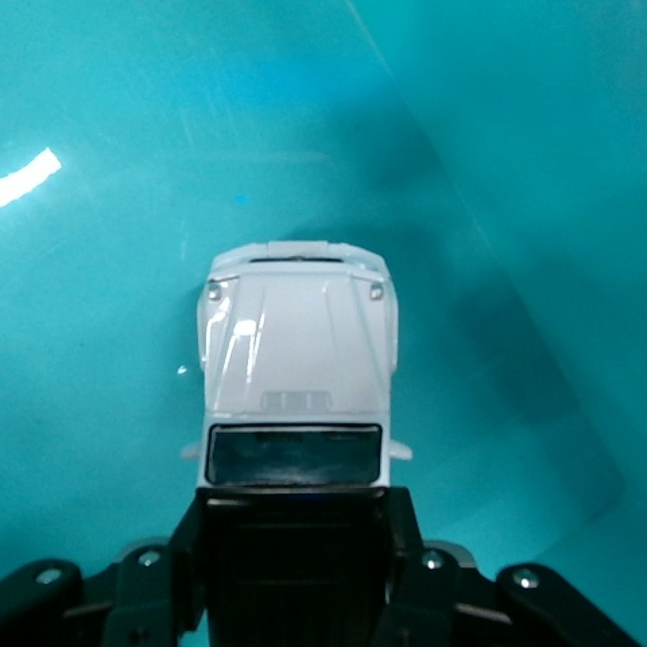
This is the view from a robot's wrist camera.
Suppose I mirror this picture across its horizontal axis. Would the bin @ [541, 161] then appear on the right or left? right
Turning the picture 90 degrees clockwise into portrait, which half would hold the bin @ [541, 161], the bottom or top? bottom
